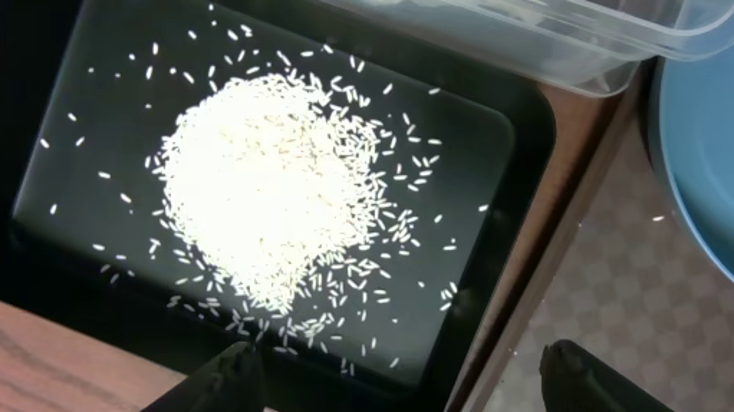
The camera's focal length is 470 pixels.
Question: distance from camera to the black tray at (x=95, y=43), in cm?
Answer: 26.6 centimetres.

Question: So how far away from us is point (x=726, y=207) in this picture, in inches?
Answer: 9.1 inches.

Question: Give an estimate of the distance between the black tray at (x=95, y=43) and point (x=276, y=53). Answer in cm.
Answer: 10.2 centimetres.

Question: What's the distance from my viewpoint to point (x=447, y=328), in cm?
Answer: 25.3 centimetres.

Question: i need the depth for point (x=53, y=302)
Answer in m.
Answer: 0.268 metres.

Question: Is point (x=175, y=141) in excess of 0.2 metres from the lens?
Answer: Yes.

